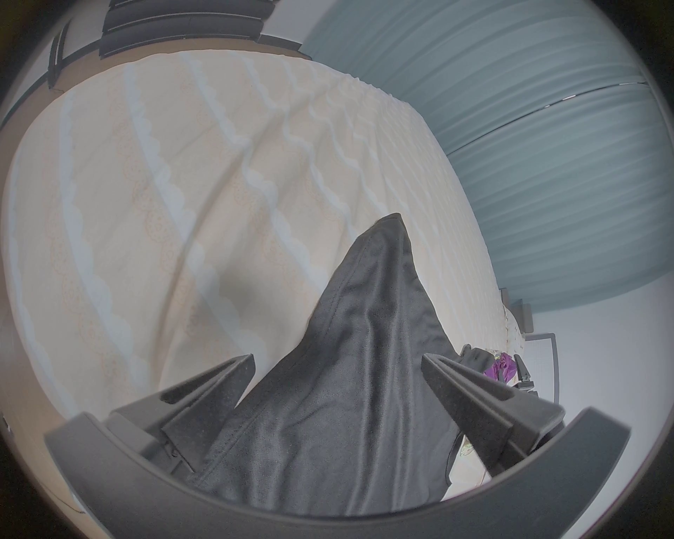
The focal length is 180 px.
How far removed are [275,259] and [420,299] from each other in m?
0.21

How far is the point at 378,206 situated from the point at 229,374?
0.25m

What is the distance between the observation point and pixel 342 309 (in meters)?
0.16

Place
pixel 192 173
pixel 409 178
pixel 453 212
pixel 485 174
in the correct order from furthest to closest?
pixel 485 174, pixel 453 212, pixel 409 178, pixel 192 173

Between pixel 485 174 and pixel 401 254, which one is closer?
pixel 401 254

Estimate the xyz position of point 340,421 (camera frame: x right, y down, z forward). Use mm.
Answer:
(4, 141, 139)

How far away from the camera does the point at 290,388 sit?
11.9cm

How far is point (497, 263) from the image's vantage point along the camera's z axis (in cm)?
127.1

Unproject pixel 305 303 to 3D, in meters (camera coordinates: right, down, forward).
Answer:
(-0.025, 0.029, 0.150)

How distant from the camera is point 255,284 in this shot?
128mm

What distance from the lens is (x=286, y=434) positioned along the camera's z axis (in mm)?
108

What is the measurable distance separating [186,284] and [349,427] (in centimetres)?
18.6

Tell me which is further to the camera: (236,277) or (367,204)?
(367,204)

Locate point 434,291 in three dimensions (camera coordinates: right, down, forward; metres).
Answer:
(0.179, 0.041, 0.305)

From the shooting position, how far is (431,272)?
0.31 m

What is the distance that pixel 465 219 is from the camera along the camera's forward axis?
66.9 centimetres

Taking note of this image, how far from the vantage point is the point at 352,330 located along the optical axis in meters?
0.17

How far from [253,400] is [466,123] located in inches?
63.06

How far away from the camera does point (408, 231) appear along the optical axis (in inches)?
11.21

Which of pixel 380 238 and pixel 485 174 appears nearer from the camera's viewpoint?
pixel 380 238

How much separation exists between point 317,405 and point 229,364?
0.10 meters

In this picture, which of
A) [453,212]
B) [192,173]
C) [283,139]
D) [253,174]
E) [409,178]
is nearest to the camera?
[192,173]

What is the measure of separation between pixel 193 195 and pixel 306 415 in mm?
192
